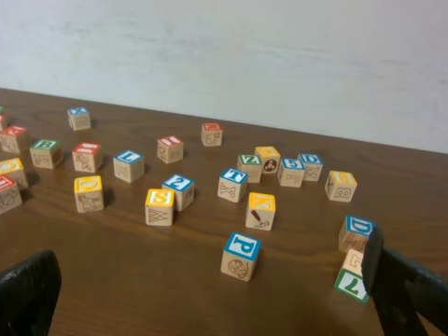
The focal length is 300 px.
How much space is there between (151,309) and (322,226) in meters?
0.23

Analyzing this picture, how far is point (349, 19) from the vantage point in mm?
507

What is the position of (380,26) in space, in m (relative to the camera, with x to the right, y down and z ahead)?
(0.257, -0.233, 0.507)

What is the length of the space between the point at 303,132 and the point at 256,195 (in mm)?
296

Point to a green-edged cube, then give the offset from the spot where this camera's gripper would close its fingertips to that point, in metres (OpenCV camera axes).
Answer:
(350, 284), offset (0.125, 0.076, 0.198)

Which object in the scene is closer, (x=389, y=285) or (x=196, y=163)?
(x=389, y=285)

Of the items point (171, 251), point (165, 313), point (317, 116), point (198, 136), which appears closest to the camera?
point (165, 313)

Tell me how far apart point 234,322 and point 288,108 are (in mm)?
433

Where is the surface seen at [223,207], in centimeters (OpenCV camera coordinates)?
(-0.1, 5.0, 39.0)

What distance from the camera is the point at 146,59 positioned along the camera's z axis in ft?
1.91

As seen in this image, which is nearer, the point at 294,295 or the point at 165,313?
the point at 165,313

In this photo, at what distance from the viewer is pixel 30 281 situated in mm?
76

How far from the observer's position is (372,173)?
1.659ft

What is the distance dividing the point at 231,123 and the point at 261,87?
9.1 centimetres

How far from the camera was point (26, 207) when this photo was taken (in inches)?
13.59

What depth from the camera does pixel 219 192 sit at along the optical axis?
0.40m

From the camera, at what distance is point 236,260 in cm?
28.7

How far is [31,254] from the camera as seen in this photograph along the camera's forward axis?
0.29 meters
